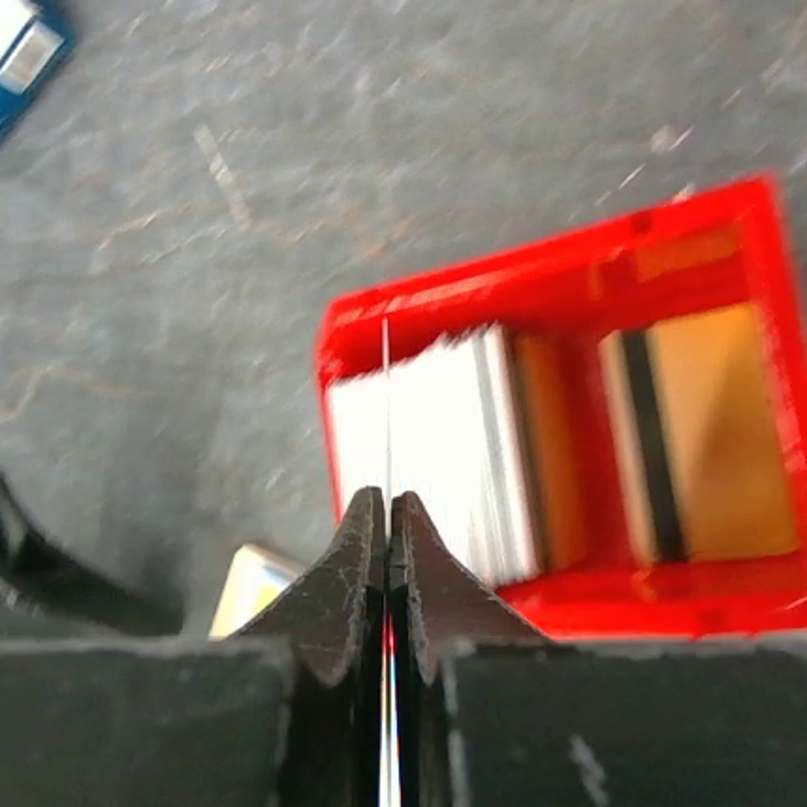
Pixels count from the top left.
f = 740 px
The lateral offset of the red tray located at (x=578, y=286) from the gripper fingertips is 6cm right.
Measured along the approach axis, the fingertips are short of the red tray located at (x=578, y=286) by 10cm.
